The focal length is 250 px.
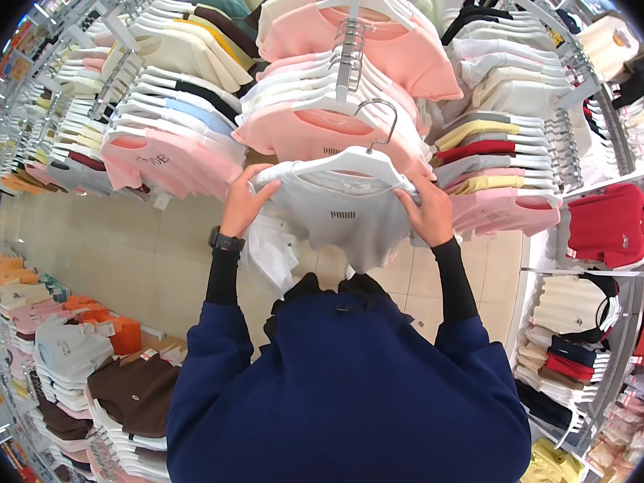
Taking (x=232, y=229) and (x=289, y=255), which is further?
(x=289, y=255)

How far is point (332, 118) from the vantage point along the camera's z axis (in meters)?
0.492

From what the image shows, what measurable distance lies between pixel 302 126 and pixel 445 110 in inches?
20.07

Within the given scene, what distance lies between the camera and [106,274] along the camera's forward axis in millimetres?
1488

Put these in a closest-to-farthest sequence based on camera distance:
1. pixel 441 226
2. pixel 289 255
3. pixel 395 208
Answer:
1. pixel 441 226
2. pixel 395 208
3. pixel 289 255

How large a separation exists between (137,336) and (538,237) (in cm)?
325.1

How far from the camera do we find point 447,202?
1.157ft

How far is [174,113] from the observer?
0.490 metres

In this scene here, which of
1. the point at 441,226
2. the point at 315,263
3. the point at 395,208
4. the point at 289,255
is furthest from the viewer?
the point at 315,263

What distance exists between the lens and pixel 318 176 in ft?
1.410

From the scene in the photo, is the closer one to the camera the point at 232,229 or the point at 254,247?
the point at 232,229

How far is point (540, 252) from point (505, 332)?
0.710 metres

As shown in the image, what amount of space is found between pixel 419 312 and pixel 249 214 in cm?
145.7

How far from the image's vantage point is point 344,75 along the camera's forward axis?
0.992 ft

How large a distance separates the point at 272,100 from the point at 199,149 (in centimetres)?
22.0

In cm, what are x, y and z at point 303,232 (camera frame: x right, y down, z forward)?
(-5.8, -2.8, 77.7)

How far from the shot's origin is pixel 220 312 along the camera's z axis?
384 mm

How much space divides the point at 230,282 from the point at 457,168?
57.8 cm

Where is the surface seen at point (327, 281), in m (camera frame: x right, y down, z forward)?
(0.035, 0.256, 1.559)

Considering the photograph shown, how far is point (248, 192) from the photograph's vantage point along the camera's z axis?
0.405 metres

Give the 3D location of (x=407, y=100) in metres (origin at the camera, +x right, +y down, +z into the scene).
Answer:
(0.204, -0.341, 0.502)

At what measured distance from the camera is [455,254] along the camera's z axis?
1.216 feet

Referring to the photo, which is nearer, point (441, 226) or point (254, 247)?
point (441, 226)
